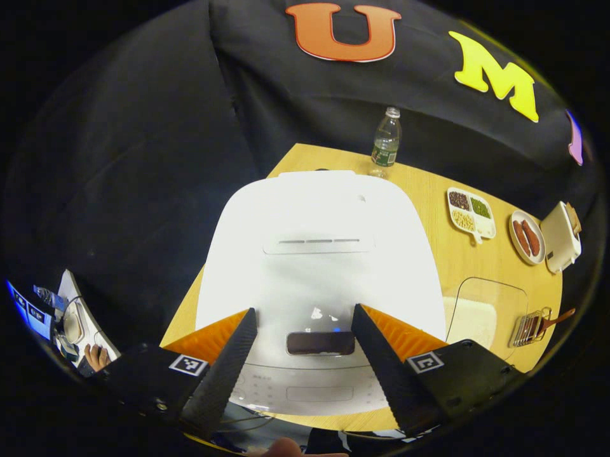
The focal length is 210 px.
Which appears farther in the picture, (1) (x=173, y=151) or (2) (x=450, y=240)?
(1) (x=173, y=151)

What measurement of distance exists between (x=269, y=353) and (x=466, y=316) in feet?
1.110

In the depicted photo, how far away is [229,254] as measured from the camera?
185 mm

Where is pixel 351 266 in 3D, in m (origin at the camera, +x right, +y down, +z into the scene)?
(0.040, 0.037, 0.170)

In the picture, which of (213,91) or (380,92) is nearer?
(380,92)

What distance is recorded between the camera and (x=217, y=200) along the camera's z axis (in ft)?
2.430

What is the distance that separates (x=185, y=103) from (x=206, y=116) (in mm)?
101

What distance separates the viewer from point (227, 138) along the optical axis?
24.28 inches

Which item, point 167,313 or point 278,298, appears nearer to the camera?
point 278,298

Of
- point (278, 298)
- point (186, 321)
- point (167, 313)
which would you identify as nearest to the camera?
point (278, 298)

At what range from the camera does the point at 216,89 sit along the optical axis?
458 mm

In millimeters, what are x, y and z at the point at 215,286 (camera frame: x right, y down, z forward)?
(-82, 60, 165)

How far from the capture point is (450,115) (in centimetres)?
36.3

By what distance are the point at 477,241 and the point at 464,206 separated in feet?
0.358

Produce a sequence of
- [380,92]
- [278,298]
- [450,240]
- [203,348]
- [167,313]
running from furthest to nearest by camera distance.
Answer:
[167,313]
[380,92]
[450,240]
[278,298]
[203,348]

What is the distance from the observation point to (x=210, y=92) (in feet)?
1.477

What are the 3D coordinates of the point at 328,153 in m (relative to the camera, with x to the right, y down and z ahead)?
(0.063, -0.234, 0.522)

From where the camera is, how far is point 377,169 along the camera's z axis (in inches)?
16.18

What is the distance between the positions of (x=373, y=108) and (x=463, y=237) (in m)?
0.431

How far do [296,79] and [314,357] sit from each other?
0.657 meters

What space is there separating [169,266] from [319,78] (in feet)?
3.003

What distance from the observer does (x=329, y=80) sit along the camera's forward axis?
1.316 ft

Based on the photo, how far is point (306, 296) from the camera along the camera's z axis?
158 millimetres
